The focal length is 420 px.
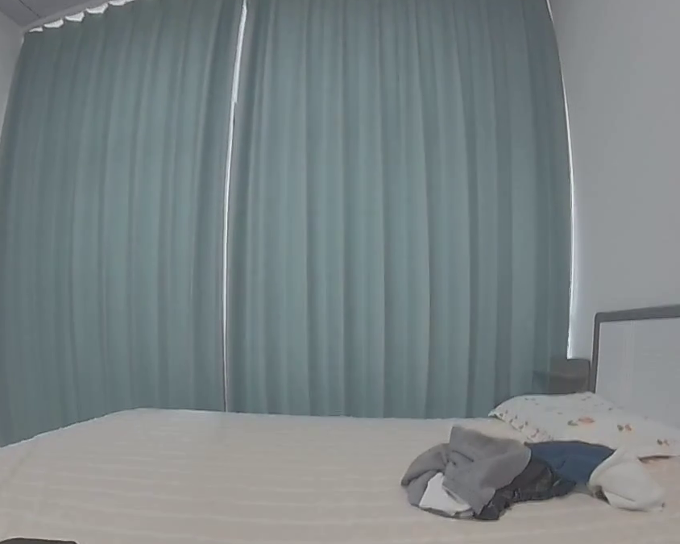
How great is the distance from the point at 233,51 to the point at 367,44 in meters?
0.71

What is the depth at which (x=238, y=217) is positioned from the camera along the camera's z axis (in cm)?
210.9

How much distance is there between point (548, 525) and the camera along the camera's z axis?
1.861 feet

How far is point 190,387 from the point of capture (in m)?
2.00

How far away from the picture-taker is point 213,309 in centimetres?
205.1

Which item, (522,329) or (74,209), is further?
(74,209)

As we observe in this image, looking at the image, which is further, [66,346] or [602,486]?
[66,346]

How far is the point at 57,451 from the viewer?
939mm

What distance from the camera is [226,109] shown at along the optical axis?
7.241 feet

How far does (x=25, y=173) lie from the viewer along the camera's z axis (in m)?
2.29

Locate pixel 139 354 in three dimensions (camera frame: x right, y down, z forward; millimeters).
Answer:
(-1054, 387, 2048)

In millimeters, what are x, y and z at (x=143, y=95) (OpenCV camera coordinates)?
(-1088, -1049, 2283)

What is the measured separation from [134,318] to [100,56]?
66.21 inches

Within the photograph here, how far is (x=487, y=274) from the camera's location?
1980 millimetres

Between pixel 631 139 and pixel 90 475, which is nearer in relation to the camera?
pixel 90 475

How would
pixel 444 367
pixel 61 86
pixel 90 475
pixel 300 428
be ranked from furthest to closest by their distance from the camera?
pixel 61 86
pixel 444 367
pixel 300 428
pixel 90 475

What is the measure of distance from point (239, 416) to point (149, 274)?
0.98m

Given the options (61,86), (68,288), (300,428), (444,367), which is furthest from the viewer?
(61,86)

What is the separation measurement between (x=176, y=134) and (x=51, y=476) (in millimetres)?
1903

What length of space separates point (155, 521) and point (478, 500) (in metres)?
0.55

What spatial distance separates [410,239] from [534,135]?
851 millimetres

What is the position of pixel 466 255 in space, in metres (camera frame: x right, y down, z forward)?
(0.603, -0.091, 1.995)

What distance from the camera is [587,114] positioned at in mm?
1810
